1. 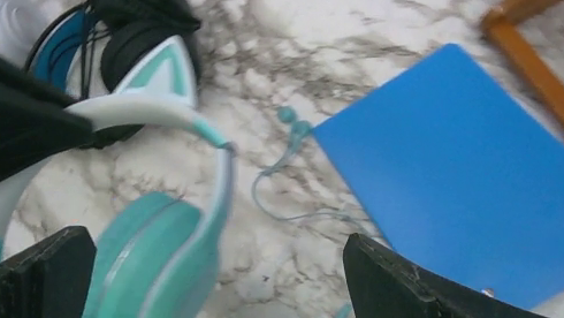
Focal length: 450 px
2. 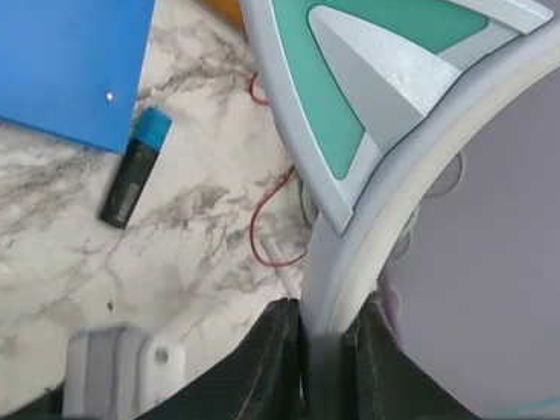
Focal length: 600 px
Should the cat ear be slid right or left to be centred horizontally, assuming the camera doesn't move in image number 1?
right
